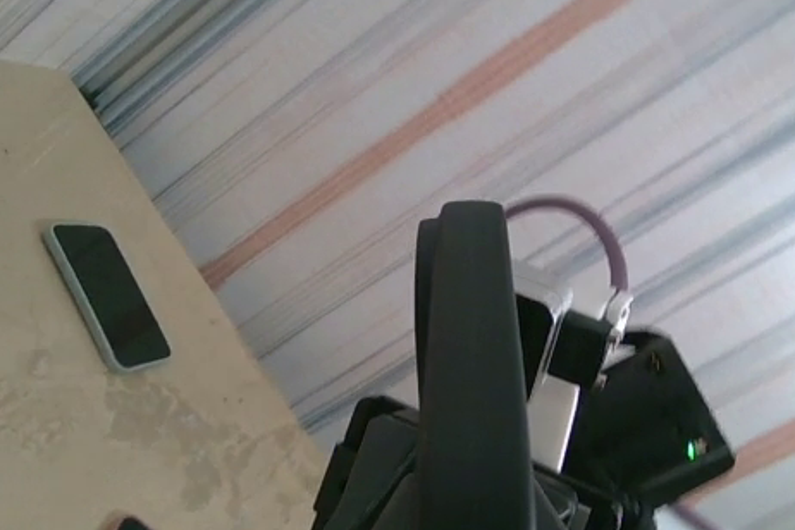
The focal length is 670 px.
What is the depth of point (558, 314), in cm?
21.0
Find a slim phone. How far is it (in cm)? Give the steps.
Position in the image: (126, 332)
Opposite edges: (69, 222), (144, 367)
Apparent size = sqrt((144 - 69)^2 + (367 - 222)^2) = 163 px
Actual size ≈ 15.4 cm
Distance from the camera = focal length * actual size / apparent size = 670 * 15.4 / 163 = 63.3 cm
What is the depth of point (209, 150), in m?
0.814
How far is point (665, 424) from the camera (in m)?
0.310
